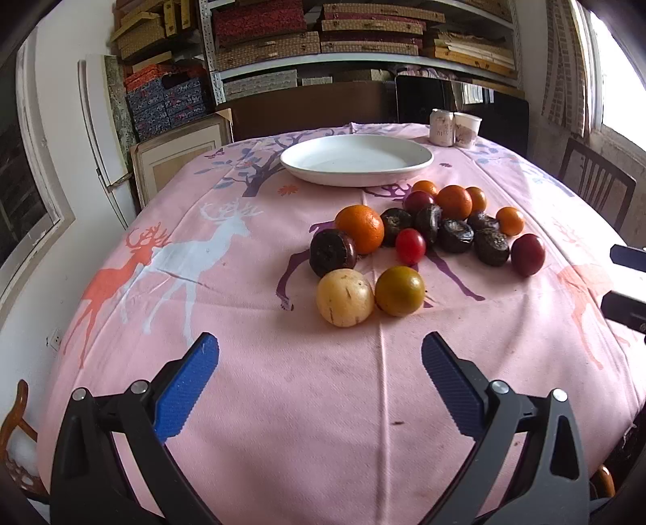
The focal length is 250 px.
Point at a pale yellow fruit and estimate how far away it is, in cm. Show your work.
Location: (344, 294)
Edges: (339, 269), (350, 325)
Apparent span = √((350 - 339)² + (325 - 269)²) = 57 px
Physical span ≈ 4.0 cm
Depth = focal length · physical span / apparent span = 250 · 4.0 / 57 = 17.5 cm
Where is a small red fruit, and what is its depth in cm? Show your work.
Location: (409, 243)
Edges: (403, 229), (417, 262)
Apparent span = √((417 - 403)² + (262 - 229)²) = 36 px
Physical span ≈ 3.2 cm
Depth = focal length · physical span / apparent span = 250 · 3.2 / 36 = 22.2 cm
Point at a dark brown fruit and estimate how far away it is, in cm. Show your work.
Location: (333, 250)
Edges: (309, 257), (354, 244)
Apparent span = √((354 - 309)² + (257 - 244)²) = 47 px
Physical span ≈ 4.0 cm
Depth = focal length · physical span / apparent span = 250 · 4.0 / 47 = 21.3 cm
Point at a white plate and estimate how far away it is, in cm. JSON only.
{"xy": [353, 161], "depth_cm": 41.4}
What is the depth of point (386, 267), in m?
0.22
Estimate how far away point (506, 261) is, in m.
0.20
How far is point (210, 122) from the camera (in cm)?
103.7
